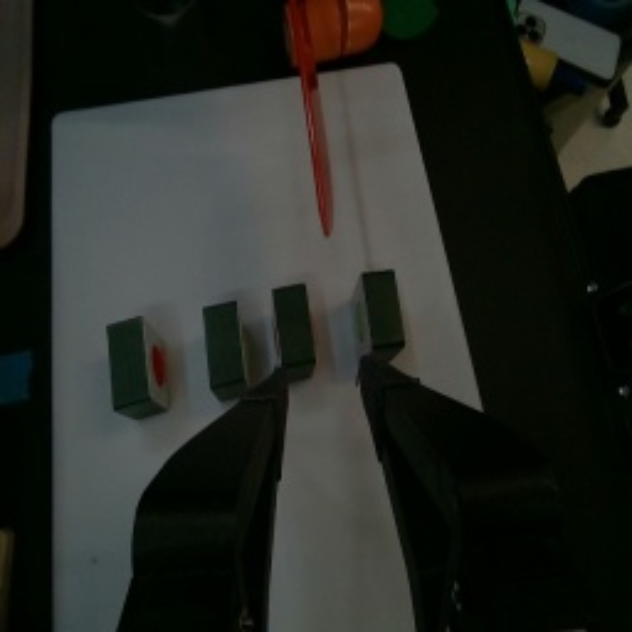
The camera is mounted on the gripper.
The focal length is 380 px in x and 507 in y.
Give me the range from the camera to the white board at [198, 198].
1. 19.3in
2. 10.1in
2. 10.1in
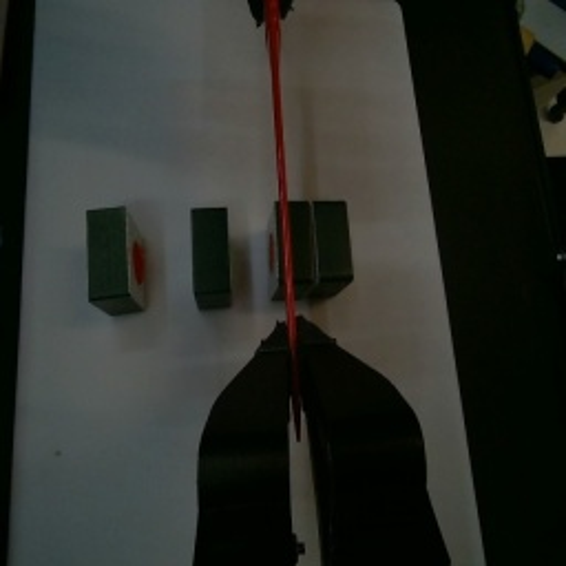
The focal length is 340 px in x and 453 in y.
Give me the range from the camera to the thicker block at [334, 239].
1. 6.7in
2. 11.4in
1. 6.7in
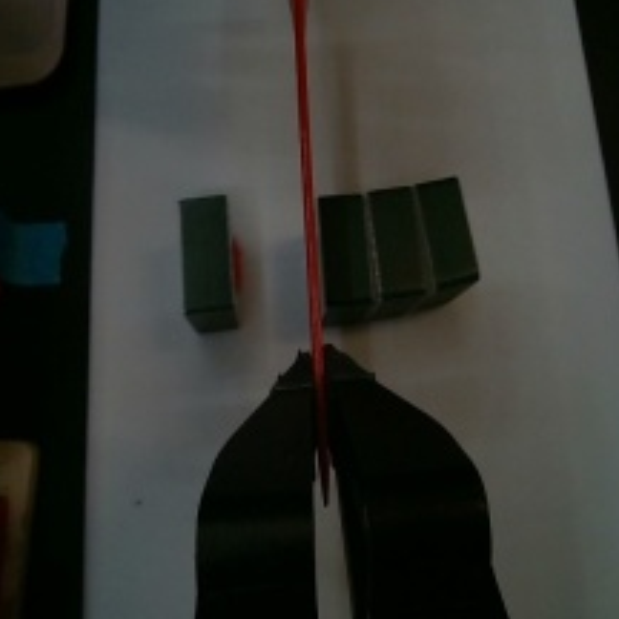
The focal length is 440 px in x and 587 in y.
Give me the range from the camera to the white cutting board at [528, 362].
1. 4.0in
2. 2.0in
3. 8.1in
3. 8.1in
